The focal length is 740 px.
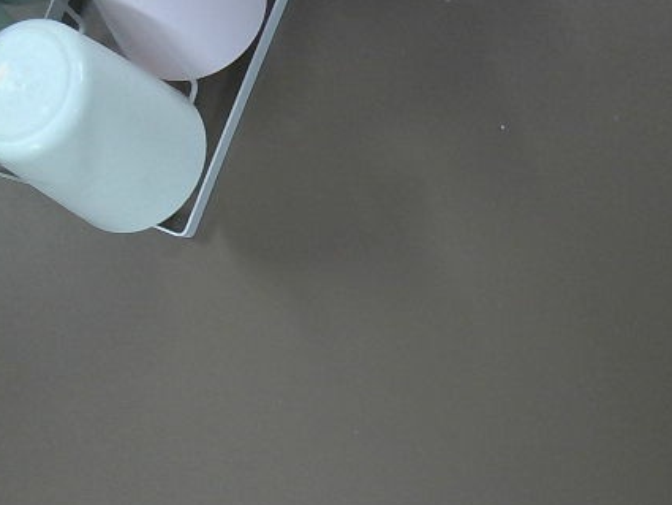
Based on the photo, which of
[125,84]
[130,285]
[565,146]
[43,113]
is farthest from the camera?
[130,285]

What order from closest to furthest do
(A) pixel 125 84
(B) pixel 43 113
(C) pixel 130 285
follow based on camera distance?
1. (B) pixel 43 113
2. (A) pixel 125 84
3. (C) pixel 130 285

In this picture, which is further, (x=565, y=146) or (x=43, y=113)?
(x=565, y=146)

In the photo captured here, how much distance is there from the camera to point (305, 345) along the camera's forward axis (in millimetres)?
418

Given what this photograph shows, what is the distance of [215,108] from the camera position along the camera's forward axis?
42.9 cm

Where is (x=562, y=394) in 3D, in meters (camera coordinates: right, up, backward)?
(0.123, -0.078, -0.398)

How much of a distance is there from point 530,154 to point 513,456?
16.6 centimetres

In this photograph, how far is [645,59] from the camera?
400 millimetres

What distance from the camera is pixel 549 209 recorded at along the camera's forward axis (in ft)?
1.323

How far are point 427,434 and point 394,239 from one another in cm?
11.0

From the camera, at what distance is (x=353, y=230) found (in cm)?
41.7

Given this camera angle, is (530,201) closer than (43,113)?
No

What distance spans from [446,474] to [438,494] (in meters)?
0.012

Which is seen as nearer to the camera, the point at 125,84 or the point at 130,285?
the point at 125,84

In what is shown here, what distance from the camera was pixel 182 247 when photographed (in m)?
0.430

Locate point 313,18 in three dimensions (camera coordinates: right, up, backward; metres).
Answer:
(-0.013, 0.134, -0.425)

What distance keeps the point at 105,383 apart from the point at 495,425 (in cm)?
22.7

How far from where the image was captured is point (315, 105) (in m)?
0.423

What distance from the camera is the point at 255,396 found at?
0.420 m

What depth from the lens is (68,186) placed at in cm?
29.4

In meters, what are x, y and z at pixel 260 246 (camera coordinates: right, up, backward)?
(-0.044, 0.004, -0.424)

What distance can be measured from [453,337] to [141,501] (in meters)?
0.205

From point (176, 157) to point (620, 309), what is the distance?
246mm
